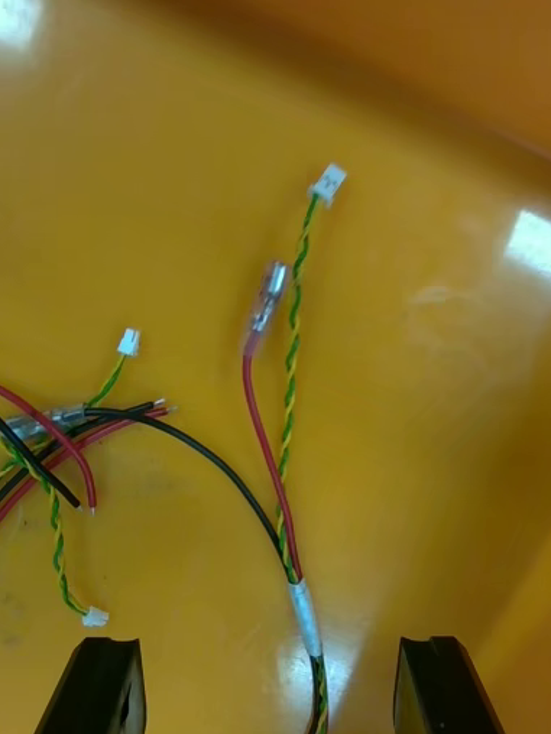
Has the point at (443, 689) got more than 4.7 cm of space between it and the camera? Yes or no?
Yes
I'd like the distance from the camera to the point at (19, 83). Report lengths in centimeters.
Around 12.2 cm.
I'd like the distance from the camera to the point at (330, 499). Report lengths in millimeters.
Roughly 150 mm from the viewpoint.
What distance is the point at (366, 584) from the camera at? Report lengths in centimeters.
Estimated at 15.7 cm.
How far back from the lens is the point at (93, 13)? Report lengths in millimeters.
Its depth is about 119 mm.
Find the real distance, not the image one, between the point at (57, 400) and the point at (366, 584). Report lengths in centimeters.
9.6 cm
